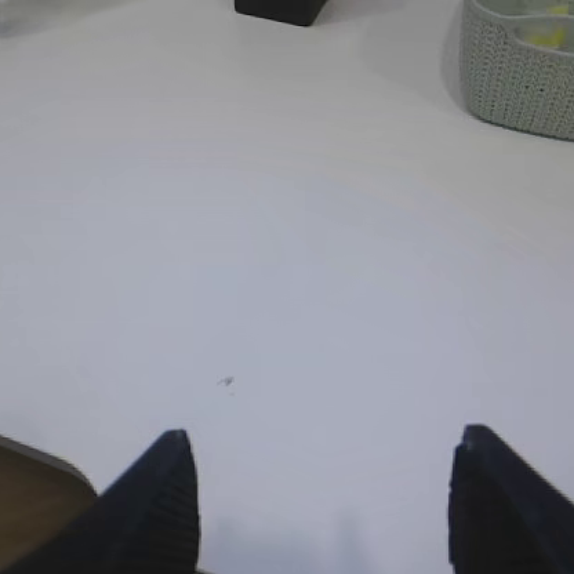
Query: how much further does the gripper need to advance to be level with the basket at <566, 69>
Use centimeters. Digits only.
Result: 38.4
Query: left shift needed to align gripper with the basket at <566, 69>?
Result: no
